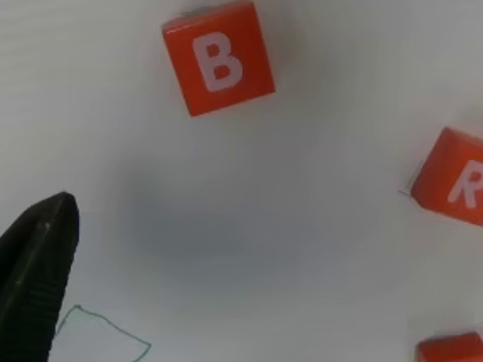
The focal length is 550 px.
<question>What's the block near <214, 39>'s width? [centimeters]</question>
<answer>2.9 cm</answer>
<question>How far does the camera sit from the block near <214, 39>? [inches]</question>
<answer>6.6 in</answer>
